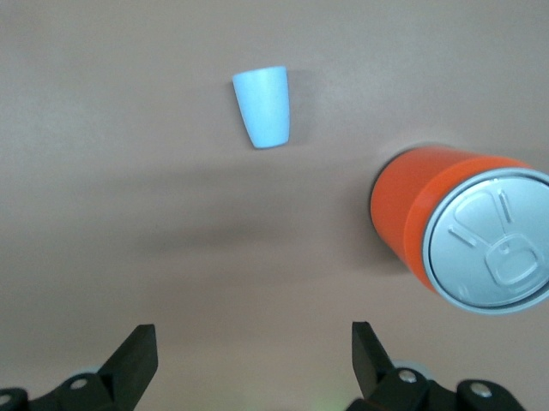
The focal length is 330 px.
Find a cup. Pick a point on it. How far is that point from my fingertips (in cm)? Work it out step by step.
Where the fingertips would meet: pixel (254, 327), depth ≈ 16.4 cm
Cup: pixel (262, 87), depth ≈ 45.0 cm
Ahead = object depth − fingertip depth = 45.0 − 16.4 = 28.6 cm
Right of the fingertips ≈ -0.9 cm
Down from the fingertips ≈ -22.2 cm
Distance = √(ahead² + right² + down²) = √(28.6² + (-0.9)² + (-22.2)²) = 36.2 cm
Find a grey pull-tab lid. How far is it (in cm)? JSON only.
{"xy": [486, 233], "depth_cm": 34.7}
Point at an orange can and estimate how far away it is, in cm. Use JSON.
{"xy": [460, 214], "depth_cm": 34.4}
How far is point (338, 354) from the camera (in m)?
0.622
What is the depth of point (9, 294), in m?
0.622
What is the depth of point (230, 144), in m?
0.536
